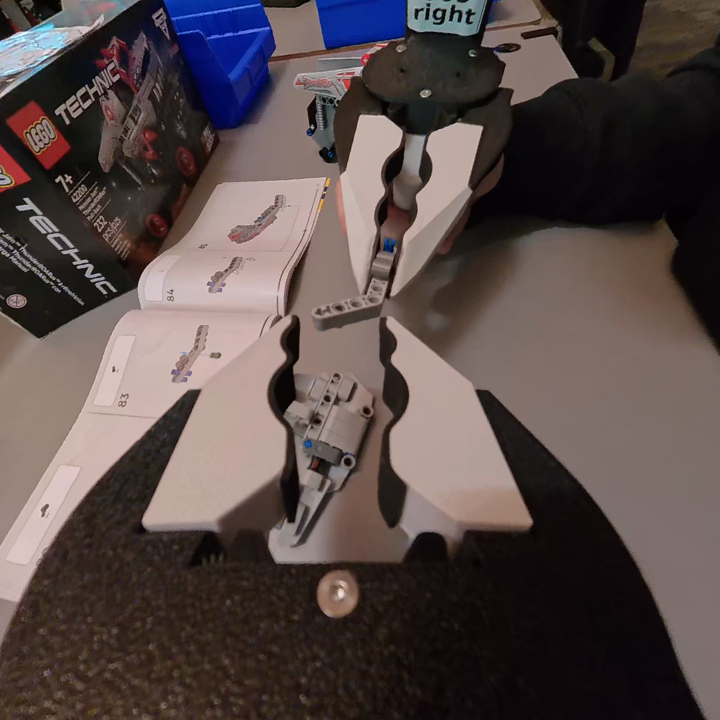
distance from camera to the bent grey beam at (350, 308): 14.6 centimeters
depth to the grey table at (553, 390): 21.2 centimeters
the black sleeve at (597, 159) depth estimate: 25.1 centimeters
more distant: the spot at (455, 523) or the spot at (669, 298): the spot at (669, 298)
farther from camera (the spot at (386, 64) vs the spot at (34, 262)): the spot at (34, 262)
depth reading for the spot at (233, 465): 7.2 centimeters
